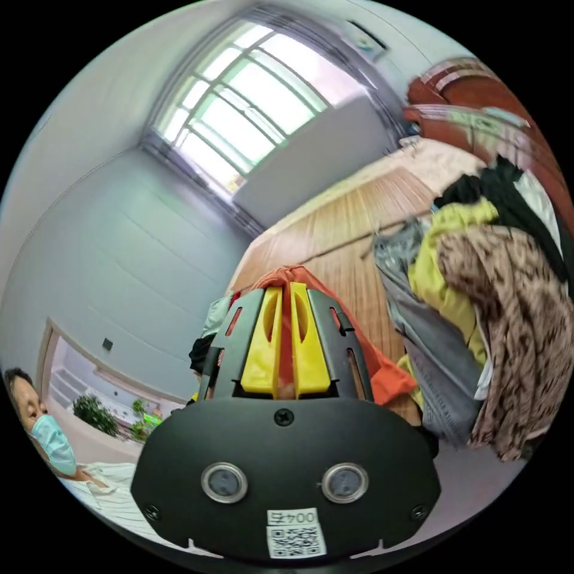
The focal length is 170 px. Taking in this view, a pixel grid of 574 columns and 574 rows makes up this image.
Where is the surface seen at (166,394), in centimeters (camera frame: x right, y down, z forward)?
(-129.3, 109.7, 129.3)

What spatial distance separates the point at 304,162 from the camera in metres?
1.641

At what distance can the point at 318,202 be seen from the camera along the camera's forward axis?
1316 mm

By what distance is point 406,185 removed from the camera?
68.6 centimetres

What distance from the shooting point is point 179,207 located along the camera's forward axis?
191.4 centimetres

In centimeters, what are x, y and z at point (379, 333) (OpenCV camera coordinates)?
(27.5, 12.6, 44.9)

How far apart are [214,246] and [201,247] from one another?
218 millimetres

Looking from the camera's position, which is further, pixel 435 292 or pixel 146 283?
pixel 146 283

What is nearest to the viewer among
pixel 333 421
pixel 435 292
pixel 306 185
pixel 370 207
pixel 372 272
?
pixel 333 421

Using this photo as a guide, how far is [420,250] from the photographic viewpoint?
0.375 meters

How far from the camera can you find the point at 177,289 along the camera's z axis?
1717 mm

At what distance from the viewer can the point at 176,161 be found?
172.3 cm

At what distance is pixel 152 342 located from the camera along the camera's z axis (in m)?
1.366

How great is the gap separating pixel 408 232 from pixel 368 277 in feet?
0.734

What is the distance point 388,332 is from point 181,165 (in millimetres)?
3095

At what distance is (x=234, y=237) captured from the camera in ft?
8.263

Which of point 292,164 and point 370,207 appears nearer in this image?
point 370,207

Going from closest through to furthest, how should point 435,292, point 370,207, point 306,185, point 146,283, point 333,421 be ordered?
point 333,421 → point 435,292 → point 370,207 → point 146,283 → point 306,185

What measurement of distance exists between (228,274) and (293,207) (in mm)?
1303

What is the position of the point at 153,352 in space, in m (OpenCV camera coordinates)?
(-1.407, 0.640, 1.341)

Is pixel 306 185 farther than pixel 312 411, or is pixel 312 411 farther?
pixel 306 185

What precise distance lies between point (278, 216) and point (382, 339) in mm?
2305

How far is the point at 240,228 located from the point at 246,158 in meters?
1.123
